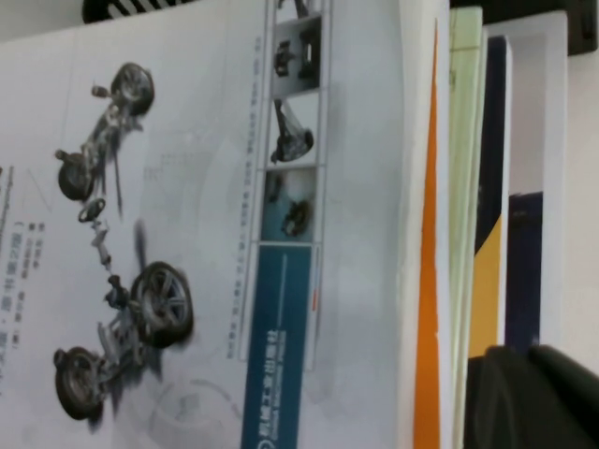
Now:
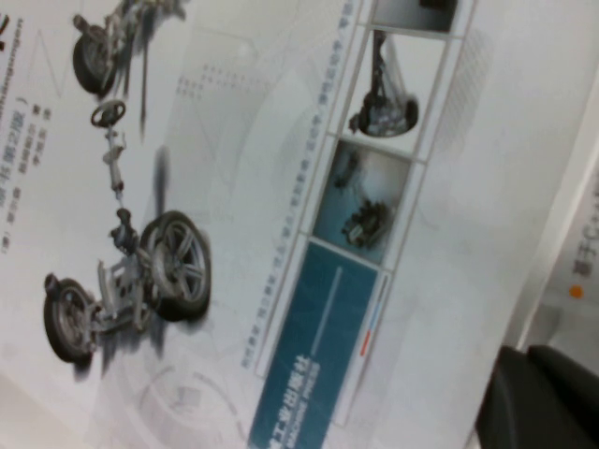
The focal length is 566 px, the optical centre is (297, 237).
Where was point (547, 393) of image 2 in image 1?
on the gripper
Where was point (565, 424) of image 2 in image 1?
on the gripper
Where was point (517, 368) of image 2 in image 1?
on the gripper
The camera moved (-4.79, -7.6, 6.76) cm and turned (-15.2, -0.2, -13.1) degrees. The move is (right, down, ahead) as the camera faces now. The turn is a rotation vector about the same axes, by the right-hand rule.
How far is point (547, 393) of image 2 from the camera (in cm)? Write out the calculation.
Same point in image 1: it moves with the camera, so can't triangulate
Depth by eye ≈ 9.4 cm
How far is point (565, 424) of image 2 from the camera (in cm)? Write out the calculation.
Same point in image 1: it moves with the camera, so can't triangulate
Depth by eye ≈ 8.5 cm
